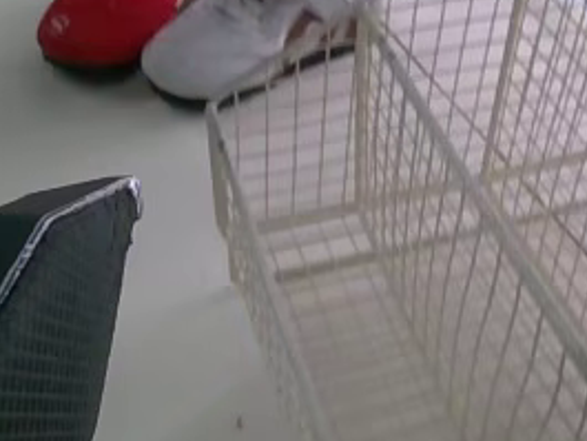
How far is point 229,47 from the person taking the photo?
1.609 feet

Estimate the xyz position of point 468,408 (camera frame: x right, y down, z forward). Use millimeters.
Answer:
(75, 80, 369)

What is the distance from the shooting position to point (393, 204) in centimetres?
40.7

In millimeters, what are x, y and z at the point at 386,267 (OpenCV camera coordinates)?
(45, 22, 422)

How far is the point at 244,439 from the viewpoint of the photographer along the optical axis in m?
0.365

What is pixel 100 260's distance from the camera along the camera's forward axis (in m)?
0.091

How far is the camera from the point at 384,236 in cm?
41.8

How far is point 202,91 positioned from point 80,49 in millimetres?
78

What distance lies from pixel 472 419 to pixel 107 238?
30.0 cm

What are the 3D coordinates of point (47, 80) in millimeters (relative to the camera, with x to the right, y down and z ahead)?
(-149, -86, 538)

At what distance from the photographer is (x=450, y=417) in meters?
0.368

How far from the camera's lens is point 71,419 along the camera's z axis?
8.3cm

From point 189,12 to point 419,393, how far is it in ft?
0.866

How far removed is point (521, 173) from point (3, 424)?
0.402 meters

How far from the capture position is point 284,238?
42.9 centimetres

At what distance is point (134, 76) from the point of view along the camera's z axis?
0.537 m
